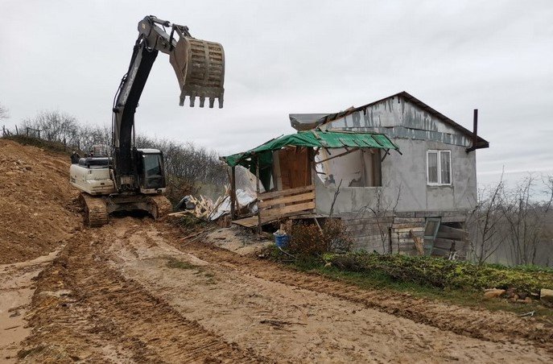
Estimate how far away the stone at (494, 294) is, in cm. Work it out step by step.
Endpoints: (483, 294), (505, 292)
Actual span ≈ 32.4 cm
Span in the image = √((505 − 483)² + (294 − 292)²) = 22 px
Focal length ≈ 410 px
Depth = focal length × actual span / span in the image = 410 × 32.4 / 22 = 603.8 cm
